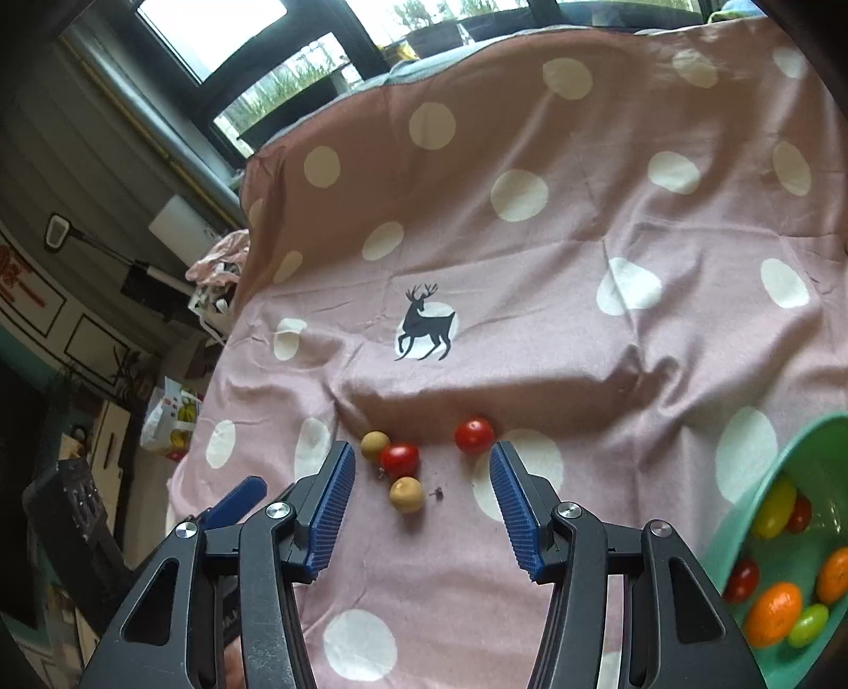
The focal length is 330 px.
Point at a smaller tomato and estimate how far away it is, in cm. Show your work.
Location: (472, 436)
Opposite edges: (457, 445), (492, 428)
Size in pixels = √((492 − 457)² + (445 − 428)²) = 39 px
Real size ≈ 2.9 cm
Distance from the camera = focal length × real size ÷ size in pixels = 330 × 2.9 ÷ 39 = 24.5 cm
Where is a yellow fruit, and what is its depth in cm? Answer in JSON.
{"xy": [407, 494], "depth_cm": 22.8}
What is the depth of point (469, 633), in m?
0.170
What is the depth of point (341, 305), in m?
0.404
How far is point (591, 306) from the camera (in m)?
0.247
